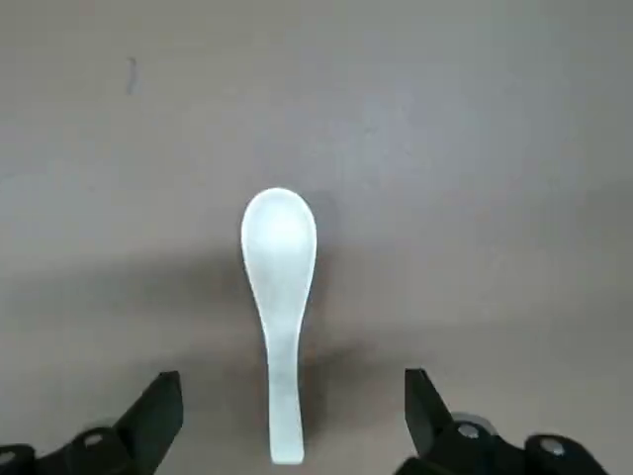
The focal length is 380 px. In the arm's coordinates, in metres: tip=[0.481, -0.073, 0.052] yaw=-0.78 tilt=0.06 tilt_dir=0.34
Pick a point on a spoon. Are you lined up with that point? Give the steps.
Spoon: pixel (279, 286)
Where the gripper would land: (299, 343)
Offset right in the image ~ -0.010 m
Offset up in the image ~ 0.030 m
Image right, in the arm's axes = (cos(yaw), sin(yaw)) = (cos(-0.78), sin(-0.78)) = (0.711, -0.703)
Image up, in the arm's axes = (-sin(yaw), cos(yaw)) = (0.703, 0.711)
Move = offset right * image right + offset up * image up = -0.010 * (0.711, -0.703) + 0.030 * (0.703, 0.711) = (0.014, 0.028) m
Goal = tip + move = (0.481, -0.073) + (0.014, 0.028) = (0.495, -0.045) m
Distance to move = sqrt(0.014**2 + 0.028**2) = 0.031 m
Lined up (within 0.02 m)? 0.031 >= 0.02, so no
